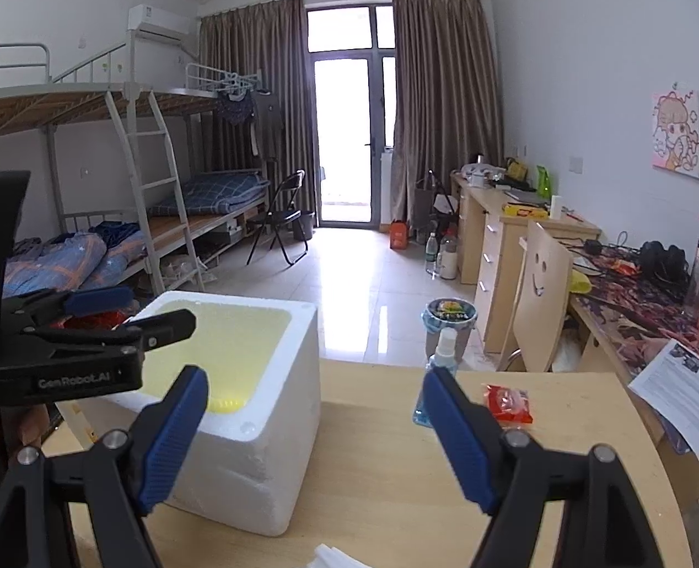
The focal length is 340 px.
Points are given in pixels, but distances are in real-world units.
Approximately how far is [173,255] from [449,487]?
2493 mm

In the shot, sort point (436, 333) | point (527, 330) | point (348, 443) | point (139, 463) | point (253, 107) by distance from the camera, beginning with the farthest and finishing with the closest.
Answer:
point (253, 107) > point (436, 333) > point (527, 330) > point (348, 443) > point (139, 463)

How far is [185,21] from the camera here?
258.5cm

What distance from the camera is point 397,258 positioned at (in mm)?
2975

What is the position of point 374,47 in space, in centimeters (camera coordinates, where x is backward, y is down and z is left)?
(-297.7, -251.6, -33.0)

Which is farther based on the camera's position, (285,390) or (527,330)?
(527,330)

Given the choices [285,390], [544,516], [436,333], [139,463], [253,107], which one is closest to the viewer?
[139,463]

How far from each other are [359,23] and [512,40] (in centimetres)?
166.5

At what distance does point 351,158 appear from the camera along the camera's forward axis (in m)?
3.555

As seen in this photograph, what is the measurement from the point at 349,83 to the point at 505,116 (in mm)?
1677

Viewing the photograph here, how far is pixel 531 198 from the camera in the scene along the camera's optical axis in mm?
1865

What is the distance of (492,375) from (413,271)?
2.297 meters

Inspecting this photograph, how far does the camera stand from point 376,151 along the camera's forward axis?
346.2 centimetres

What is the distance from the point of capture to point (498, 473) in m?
0.071

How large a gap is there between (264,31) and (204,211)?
7.088ft

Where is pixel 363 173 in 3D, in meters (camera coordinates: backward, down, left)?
(-3.605, -1.210, -0.170)

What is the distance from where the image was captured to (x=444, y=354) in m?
0.344

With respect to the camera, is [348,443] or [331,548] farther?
[348,443]

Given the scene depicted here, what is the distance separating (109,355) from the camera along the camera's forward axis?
116mm

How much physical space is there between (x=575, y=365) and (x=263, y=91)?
3474 mm

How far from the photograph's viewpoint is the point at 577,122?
1.433 metres

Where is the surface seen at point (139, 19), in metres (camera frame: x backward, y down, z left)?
(-1.917, -2.454, 1.844)

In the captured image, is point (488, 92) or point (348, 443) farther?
point (488, 92)
